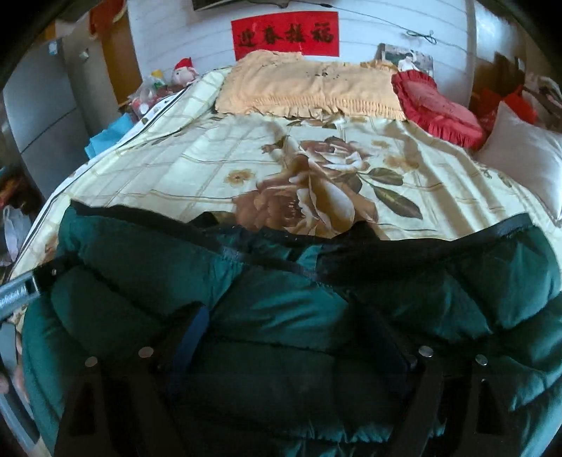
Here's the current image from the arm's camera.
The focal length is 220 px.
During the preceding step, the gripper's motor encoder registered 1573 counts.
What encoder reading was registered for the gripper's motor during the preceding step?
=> 1573 counts
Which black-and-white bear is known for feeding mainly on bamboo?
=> The giant panda
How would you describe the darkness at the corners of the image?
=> The upper corners of the image are dark, as though the view were bounded by a rounded frame.
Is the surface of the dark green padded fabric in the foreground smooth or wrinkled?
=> Wrinkled
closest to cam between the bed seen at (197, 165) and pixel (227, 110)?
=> The bed seen at (197, 165)
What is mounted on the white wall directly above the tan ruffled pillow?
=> A red sign with Chinese characters
